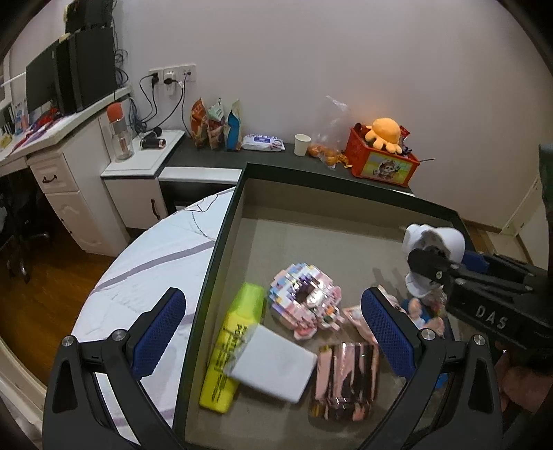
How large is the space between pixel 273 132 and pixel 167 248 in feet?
3.063

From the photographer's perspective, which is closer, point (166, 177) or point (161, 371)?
point (161, 371)

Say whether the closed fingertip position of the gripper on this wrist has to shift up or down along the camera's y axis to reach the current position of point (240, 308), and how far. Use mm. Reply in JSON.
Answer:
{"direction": "down", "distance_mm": 24}

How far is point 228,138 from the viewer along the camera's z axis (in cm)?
86.7

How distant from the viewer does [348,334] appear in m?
0.155

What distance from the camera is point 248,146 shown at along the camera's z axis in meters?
0.919

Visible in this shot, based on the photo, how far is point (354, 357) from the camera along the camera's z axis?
0.107 m

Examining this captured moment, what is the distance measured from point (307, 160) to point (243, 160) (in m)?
0.289

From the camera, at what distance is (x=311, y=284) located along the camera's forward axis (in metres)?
0.158

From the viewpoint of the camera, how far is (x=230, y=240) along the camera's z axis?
0.568 feet

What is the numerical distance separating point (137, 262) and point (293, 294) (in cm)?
15.1

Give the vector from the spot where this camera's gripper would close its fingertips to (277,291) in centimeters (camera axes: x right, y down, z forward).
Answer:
(0.4, 1.3, 2.3)

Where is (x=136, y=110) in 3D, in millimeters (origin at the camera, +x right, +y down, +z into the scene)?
(-705, -612, 826)

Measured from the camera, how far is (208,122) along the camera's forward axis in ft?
2.700

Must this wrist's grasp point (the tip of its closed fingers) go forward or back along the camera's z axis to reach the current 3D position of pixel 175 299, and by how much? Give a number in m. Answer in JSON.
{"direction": "back", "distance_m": 0.034}

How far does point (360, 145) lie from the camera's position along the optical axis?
840 mm

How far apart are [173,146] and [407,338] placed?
3.323 feet

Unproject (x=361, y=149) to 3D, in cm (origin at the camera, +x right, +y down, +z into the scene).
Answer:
(39.5, -34.5, 83.4)

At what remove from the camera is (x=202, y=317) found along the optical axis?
112 mm

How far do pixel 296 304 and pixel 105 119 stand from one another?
1.001m

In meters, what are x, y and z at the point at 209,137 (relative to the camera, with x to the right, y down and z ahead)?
(-0.280, -0.410, 0.874)

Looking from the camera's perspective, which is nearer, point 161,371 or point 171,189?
point 161,371

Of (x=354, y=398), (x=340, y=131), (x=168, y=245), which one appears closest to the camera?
(x=354, y=398)

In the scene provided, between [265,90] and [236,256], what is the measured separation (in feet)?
2.953

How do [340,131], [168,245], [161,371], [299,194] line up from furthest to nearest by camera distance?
[340,131] > [299,194] > [168,245] > [161,371]

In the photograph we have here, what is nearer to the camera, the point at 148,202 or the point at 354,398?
the point at 354,398

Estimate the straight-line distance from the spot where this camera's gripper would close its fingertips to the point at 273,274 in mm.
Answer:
57
